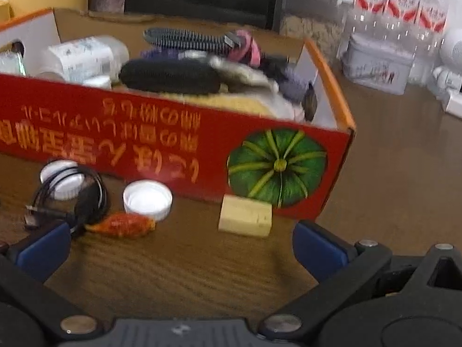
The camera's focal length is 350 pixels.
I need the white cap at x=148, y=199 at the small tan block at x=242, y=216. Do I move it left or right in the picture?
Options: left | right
right
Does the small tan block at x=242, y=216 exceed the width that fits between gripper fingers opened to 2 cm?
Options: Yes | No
Yes
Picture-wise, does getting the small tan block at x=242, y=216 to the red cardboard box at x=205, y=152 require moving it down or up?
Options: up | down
up
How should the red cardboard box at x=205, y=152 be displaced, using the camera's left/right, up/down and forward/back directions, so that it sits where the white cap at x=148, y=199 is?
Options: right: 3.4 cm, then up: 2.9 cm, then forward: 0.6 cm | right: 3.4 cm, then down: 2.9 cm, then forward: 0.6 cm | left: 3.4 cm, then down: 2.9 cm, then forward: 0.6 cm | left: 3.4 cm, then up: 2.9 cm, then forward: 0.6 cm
left: 3.4 cm, then down: 2.9 cm, then forward: 0.6 cm
